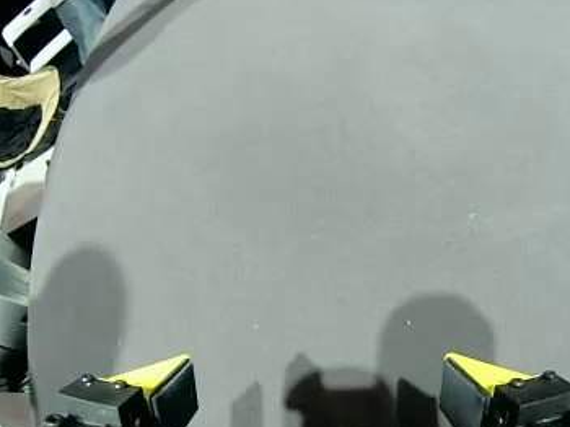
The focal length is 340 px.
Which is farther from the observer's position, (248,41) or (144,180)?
(248,41)

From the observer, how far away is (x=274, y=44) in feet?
1.17

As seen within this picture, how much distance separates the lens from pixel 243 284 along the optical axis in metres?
0.24

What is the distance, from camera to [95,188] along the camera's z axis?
32.5 cm

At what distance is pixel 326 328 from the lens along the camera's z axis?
0.21m

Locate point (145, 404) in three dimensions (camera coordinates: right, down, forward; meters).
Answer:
(-0.037, 0.048, 0.074)

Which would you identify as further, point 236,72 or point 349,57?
point 236,72

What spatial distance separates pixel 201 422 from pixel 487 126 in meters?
0.32

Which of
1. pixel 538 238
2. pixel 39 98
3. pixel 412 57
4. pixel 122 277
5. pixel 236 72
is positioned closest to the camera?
pixel 538 238

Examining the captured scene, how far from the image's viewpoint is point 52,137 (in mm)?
1285

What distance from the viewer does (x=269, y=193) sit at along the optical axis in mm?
266

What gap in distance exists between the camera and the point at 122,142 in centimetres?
34.5

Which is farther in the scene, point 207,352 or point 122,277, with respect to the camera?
point 122,277

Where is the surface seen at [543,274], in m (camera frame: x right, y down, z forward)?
(0.174, 0.039, 0.184)

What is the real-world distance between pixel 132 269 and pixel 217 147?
0.13 metres

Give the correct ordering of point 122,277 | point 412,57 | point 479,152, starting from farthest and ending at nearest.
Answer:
1. point 412,57
2. point 122,277
3. point 479,152

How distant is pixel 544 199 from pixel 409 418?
186mm

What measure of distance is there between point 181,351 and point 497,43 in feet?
1.37

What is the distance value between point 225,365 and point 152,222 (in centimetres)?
13.8

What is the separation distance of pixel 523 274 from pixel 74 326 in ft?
1.19

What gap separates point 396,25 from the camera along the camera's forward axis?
1.080 ft

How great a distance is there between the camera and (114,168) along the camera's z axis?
0.33 m

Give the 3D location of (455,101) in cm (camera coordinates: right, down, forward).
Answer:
(14.5, -10.0, 26.4)
